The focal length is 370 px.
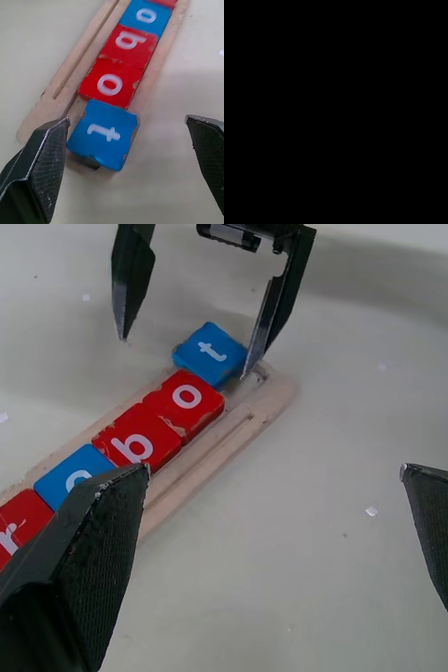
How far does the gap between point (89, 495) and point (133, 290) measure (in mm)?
153

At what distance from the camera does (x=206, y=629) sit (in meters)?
0.148

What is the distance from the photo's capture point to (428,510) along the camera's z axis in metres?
0.086

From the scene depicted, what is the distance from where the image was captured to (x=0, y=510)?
0.158 meters

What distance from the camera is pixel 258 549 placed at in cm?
16.6

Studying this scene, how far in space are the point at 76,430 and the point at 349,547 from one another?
5.85 inches

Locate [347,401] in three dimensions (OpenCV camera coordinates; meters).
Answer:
(0.071, -0.027, 0.209)

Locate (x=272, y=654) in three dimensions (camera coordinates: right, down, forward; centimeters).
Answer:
(1.9, 8.4, 14.7)

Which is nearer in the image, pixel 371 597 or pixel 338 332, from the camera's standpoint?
pixel 371 597

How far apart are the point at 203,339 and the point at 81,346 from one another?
0.073 m

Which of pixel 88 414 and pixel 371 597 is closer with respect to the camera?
pixel 371 597

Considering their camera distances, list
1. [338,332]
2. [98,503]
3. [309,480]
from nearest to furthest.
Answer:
[98,503], [309,480], [338,332]

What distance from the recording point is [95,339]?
8.68 inches

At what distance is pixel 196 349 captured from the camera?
0.665 feet

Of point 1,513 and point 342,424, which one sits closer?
point 1,513

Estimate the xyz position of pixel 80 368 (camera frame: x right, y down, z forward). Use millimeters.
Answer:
(-81, -45, 212)

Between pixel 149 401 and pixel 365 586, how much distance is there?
13.5 centimetres

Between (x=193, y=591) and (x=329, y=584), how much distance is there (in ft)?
0.199

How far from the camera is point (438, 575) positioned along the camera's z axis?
8.1cm

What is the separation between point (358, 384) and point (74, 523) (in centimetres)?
18.9

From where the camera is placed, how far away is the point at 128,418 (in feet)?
0.600

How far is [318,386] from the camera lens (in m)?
0.213

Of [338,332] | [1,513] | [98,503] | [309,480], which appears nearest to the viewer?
[98,503]
